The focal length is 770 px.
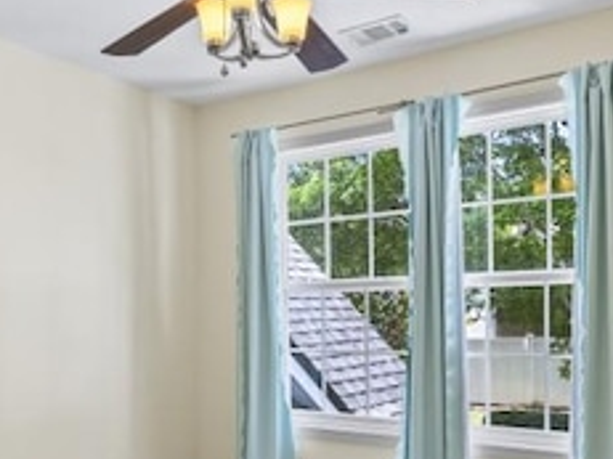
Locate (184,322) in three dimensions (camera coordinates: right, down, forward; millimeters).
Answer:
(-717, 556, 4434)

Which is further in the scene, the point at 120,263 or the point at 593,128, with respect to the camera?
the point at 120,263

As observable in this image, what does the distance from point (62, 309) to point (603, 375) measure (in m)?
2.50

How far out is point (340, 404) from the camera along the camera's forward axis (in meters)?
4.19

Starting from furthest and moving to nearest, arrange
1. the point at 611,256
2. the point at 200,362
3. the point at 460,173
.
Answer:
the point at 200,362
the point at 460,173
the point at 611,256

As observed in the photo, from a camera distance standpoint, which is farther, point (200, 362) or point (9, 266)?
point (200, 362)

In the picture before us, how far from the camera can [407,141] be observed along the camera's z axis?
3.75 meters

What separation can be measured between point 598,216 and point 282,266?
5.75 feet

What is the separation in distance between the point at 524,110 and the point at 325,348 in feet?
5.44

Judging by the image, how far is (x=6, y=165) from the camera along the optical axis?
354 centimetres

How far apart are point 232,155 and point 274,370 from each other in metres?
1.26

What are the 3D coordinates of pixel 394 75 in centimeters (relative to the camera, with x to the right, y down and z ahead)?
(43, -75, 390)

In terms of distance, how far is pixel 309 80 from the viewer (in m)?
4.16

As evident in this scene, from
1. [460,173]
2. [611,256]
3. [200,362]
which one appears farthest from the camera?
[200,362]

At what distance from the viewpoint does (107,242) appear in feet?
13.2

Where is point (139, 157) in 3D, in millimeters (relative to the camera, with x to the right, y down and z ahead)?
(-920, -377, 4234)

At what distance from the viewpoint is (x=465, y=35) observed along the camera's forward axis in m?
3.59

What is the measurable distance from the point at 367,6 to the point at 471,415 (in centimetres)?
190

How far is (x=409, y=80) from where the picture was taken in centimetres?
384

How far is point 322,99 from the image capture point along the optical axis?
413cm

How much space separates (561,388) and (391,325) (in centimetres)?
94

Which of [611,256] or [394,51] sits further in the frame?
[394,51]

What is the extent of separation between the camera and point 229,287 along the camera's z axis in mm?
4381
